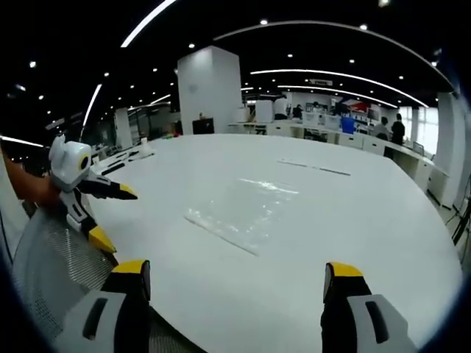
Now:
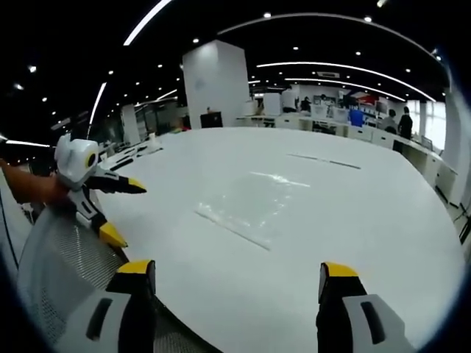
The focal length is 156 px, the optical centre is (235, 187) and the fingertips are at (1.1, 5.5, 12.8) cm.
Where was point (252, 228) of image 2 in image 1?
[241, 234]
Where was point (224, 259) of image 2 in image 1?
[213, 264]
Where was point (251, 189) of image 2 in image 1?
[240, 195]
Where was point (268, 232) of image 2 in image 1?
[256, 237]
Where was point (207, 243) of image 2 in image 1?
[195, 248]
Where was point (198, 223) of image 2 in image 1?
[187, 229]
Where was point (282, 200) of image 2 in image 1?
[270, 206]
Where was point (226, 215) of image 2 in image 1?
[214, 220]
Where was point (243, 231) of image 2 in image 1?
[231, 236]
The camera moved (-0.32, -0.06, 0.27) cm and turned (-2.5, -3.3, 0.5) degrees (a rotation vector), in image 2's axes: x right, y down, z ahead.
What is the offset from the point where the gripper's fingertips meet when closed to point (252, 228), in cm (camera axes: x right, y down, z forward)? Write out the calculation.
Match in image 1: (241, 234)
Lens distortion: small
Without the rotation = (241, 234) rotated by (2.5, 3.3, -0.5) degrees = (250, 227)
Parallax in x = 250 - 252 = -2 px, too small to triangulate
Depth by eye ≈ 25.2 cm
Right of the camera ≈ 2.8 cm
Down from the camera ≈ 6.8 cm
From the fingertips = (right, down, depth) - fingertips = (2.8, 6.8, 25.2) - (1.1, 5.5, 12.8) = (1.7, 1.3, 12.4) cm
Would closing now pinch that exact spot? no
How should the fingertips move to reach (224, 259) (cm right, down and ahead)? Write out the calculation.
Match in image 1: (213, 264)
Lens distortion: small
Without the rotation = (213, 264) rotated by (2.5, 3.3, -0.5) degrees = (223, 255)
Parallax in y = 255 - 259 = -4 px, too small to triangulate
Depth by eye ≈ 20.3 cm
Right of the camera ≈ -1.6 cm
Down from the camera ≈ 10.1 cm
From the fingertips = (right, down, depth) - fingertips = (-1.6, 10.1, 20.3) - (1.1, 5.5, 12.8) = (-2.7, 4.6, 7.5) cm
Would closing now pinch that exact spot? no
